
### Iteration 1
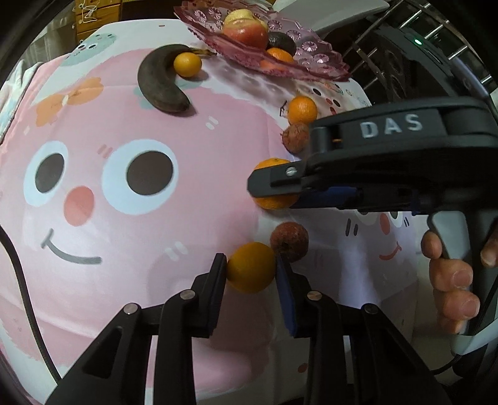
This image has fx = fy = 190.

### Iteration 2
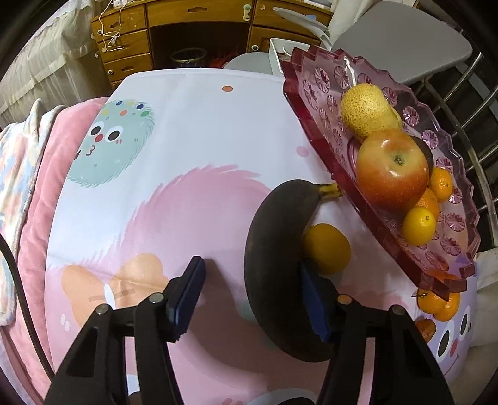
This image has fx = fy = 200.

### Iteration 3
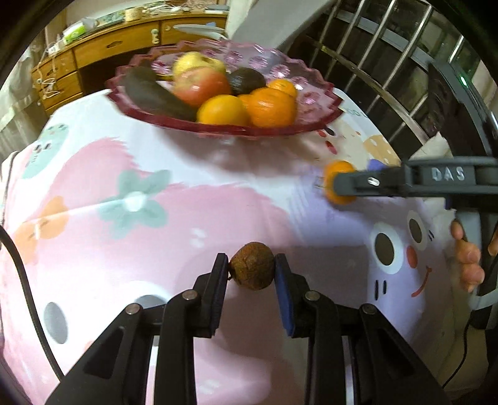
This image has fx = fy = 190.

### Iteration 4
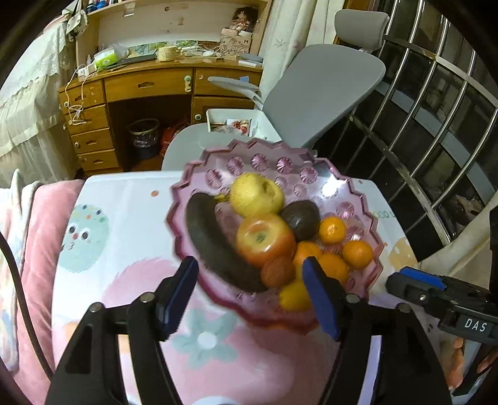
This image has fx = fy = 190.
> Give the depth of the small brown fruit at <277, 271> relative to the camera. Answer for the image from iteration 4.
I'd estimate 168 millimeters.
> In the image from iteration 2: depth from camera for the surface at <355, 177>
The surface at <355, 177> sits about 167 millimeters away.
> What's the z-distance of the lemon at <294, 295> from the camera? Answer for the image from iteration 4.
156 millimeters.
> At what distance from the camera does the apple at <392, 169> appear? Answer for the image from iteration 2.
Maybe 110 millimeters.
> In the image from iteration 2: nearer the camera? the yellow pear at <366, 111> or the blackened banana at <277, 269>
The blackened banana is closest.
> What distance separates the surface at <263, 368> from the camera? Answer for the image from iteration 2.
I'd estimate 99 millimeters.
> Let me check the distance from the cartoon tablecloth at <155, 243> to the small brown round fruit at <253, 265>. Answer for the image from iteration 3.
I get 83 millimeters.
